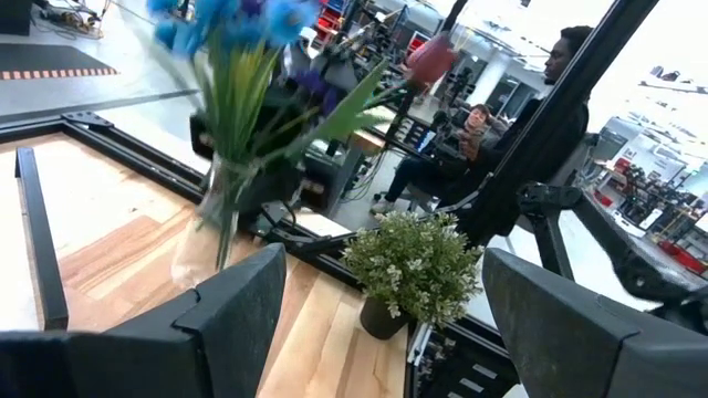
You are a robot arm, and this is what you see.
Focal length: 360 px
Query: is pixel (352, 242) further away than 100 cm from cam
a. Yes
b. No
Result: b
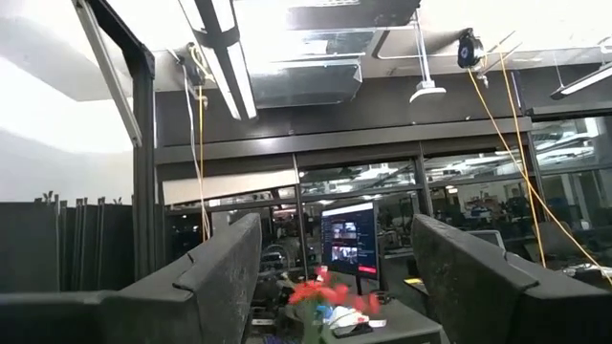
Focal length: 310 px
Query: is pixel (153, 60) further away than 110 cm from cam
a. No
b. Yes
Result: a
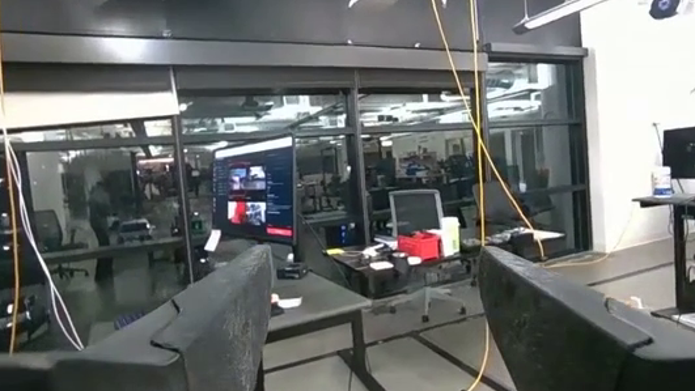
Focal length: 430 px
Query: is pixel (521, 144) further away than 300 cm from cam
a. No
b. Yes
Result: b
